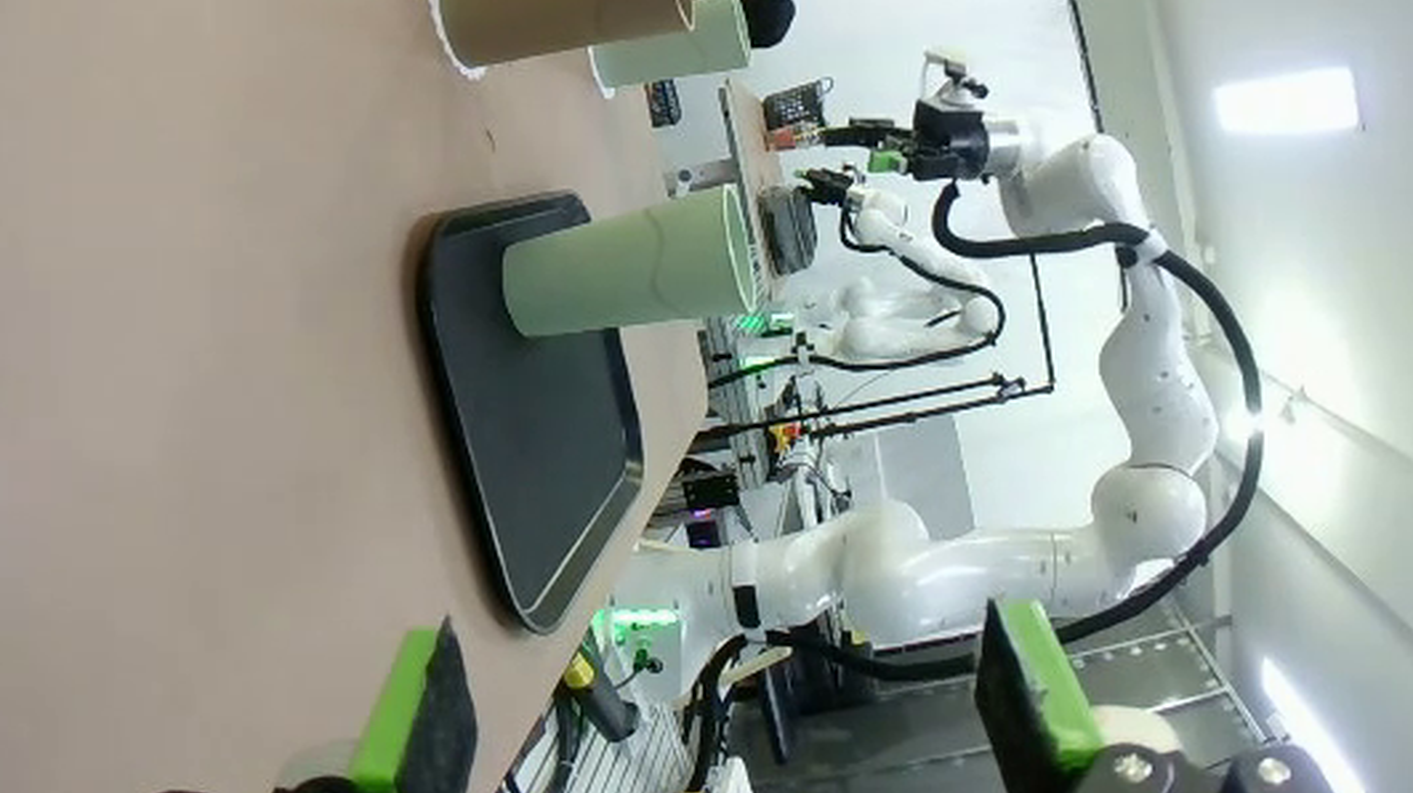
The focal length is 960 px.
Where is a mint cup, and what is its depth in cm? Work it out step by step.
Location: (674, 262)
Edges: (619, 215), (634, 323)
Size in the image = sqrt((634 - 619)**2 + (323 - 215)**2) = 109 px
True size ~ 7.0 cm
Distance = focal length * true size / size in the image = 960 * 7.0 / 109 = 61.7 cm
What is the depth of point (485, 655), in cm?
50.1
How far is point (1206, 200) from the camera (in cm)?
384.1
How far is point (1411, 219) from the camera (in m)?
2.28
